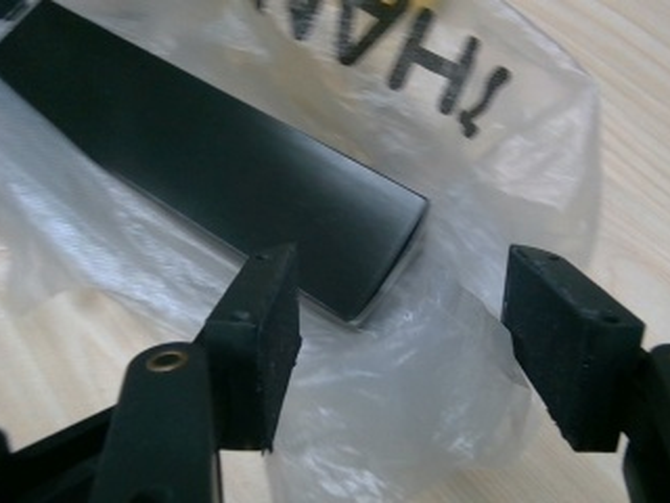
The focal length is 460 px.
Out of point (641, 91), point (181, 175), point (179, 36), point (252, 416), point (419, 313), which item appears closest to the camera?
point (252, 416)

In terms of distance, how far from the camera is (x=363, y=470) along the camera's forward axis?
17.2 cm

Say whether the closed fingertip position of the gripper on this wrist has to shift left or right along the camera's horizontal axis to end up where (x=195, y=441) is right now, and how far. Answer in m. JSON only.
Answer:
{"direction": "left", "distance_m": 0.032}

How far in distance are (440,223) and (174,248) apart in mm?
112

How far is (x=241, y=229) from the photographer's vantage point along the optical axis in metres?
0.154

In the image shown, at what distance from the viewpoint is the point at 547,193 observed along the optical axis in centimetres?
19.7

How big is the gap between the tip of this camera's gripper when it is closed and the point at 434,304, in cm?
7.9

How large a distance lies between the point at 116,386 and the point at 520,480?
0.165 metres

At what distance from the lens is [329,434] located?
17.6 cm

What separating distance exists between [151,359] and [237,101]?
11.8 centimetres

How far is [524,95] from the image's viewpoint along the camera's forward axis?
211mm

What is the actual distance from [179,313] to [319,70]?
0.132 meters

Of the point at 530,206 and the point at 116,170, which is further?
the point at 530,206

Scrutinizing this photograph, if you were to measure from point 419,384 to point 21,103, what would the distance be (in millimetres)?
195

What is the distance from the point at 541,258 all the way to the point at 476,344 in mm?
91

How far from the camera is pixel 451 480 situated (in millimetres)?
168

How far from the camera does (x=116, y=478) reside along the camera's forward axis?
0.165 ft

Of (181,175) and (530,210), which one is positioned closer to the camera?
(181,175)

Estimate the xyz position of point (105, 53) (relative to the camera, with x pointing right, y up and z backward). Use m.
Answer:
(-0.089, 0.077, -0.182)

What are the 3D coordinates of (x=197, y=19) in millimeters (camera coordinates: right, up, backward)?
(-70, 118, -236)

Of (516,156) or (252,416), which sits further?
(516,156)

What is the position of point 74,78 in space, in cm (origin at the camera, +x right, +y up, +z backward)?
(-10.1, 6.7, -18.3)

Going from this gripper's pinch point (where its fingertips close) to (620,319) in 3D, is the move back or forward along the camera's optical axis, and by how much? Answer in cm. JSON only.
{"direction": "back", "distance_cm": 4.2}

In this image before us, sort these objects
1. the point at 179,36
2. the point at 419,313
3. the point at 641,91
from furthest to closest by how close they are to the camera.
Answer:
the point at 179,36
the point at 641,91
the point at 419,313

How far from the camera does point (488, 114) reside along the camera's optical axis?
209mm

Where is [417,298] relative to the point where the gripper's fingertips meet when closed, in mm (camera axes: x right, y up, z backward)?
(18, -11, -74)

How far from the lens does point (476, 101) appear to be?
0.212 metres
